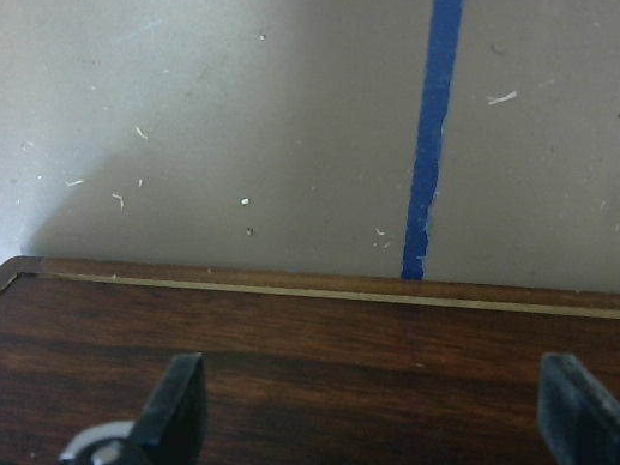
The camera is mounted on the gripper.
closest to lens, point 76,459 or point 198,405: point 76,459
closest to lens, point 546,54 or point 609,327: point 546,54
closest to lens, point 608,306 or point 307,397: point 307,397
point 114,266 depth from viewpoint: 0.253 metres
spatial distance point 198,405 to point 546,54: 0.154 metres
point-to-point distance point 307,397–point 76,459: 0.099 metres
